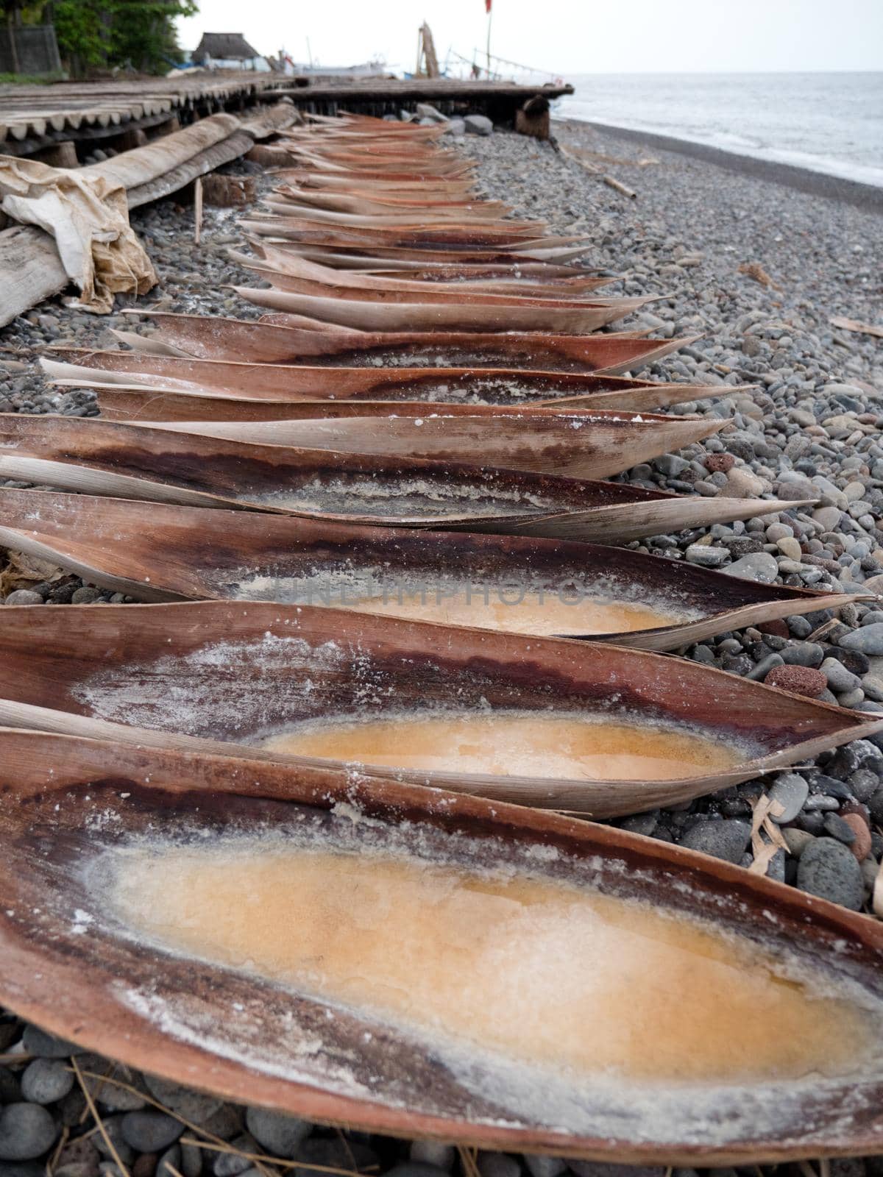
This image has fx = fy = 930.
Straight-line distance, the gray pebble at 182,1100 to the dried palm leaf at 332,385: ninety-three centimetres.
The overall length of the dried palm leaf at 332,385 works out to ninety-seven centimetres.
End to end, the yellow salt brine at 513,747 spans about forty-three centimetres.
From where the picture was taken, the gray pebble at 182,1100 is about sixty-two centimetres away.
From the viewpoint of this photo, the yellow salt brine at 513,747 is eighty-four centimetres away.
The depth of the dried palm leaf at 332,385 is one hundred thirty centimetres.
